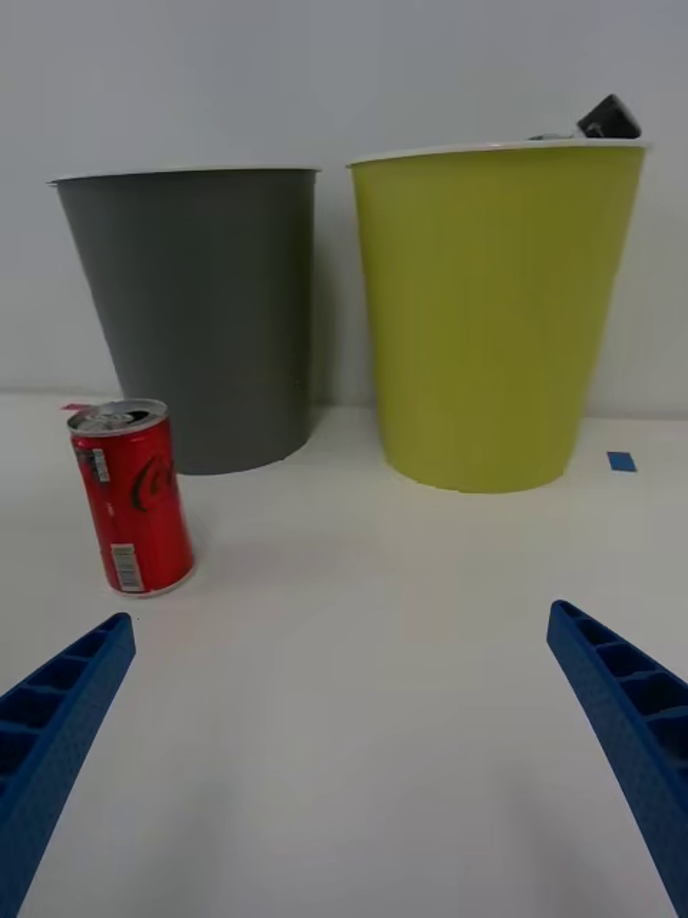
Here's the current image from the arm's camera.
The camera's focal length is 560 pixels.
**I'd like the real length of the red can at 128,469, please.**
Around 11.1 cm

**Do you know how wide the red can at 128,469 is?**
Around 4.6 cm

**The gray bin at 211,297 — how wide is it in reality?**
Around 16.3 cm

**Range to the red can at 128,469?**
Around 28.7 cm

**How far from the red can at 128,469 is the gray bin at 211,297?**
Around 16.8 cm

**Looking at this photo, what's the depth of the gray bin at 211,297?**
Around 40.2 cm

